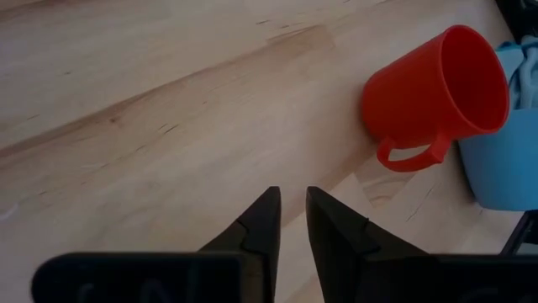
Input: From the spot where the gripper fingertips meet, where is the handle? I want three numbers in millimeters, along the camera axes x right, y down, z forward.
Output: (103, -17, 81)
